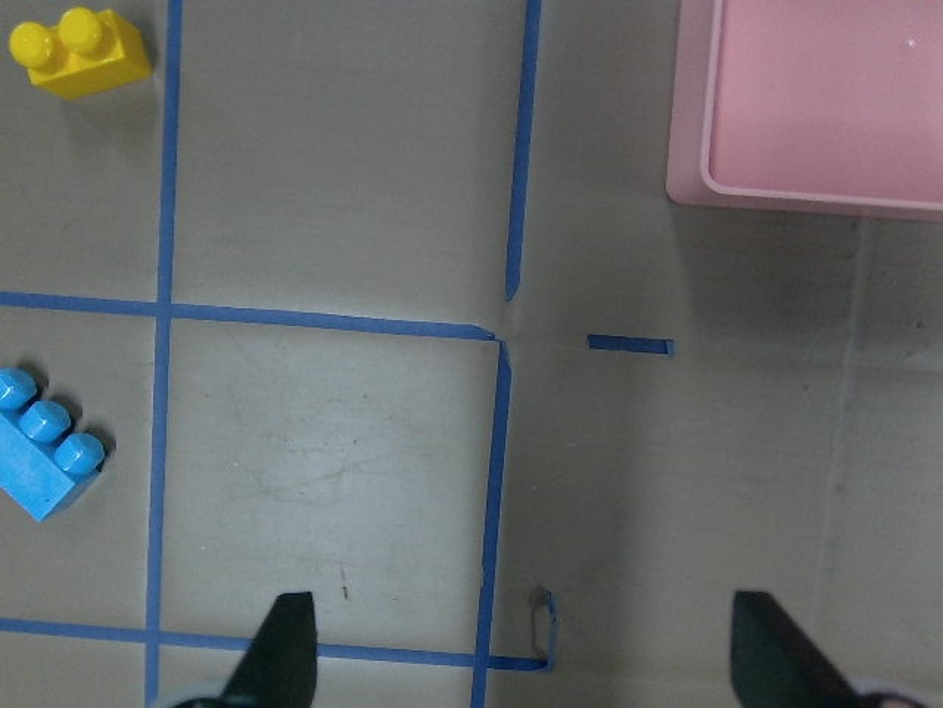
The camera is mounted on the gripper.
If the two vertical halves of the frame changed places, would the yellow block located at (93,52) be found to the right of the centre line?
=> Yes
Would panning the wrist camera slightly left bring the blue block located at (44,472) nearer the image centre?
=> Yes
To back off from the blue block located at (44,472), should the gripper head left or right in the camera's view?
=> Right
